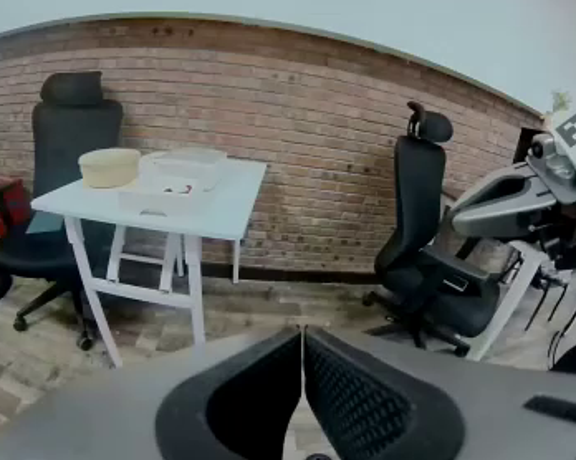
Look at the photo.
### In terms of distance to the camera, which is greater: the surface at (275, 179) or the surface at (121, 348)? Answer in a sentence.
It would be the surface at (275, 179).

### Which one is more in the foreground, the surface at (310, 268) or the surface at (358, 52)? Answer in a sentence.
The surface at (358, 52) is closer.

### Which is the closer of the two, the surface at (479, 28) or the surface at (369, 358)? Tell me briefly.
Should be the surface at (369, 358).

### I want to know how far the surface at (186, 330) is from the camera. Measure in inches. No need to be exact. Answer in a sentence.
The surface at (186, 330) sits about 45 inches away.

### If you stretched a string from the surface at (479, 28) straight to the surface at (369, 358), how long would it be in inches? No need to be exact. Answer in a sentence.
I'd say 68 inches.

### How far apart, point to point, are the surface at (186, 330) and the surface at (358, 52) in inches? No need to be exact. Tell me briefly.
Around 64 inches, point to point.

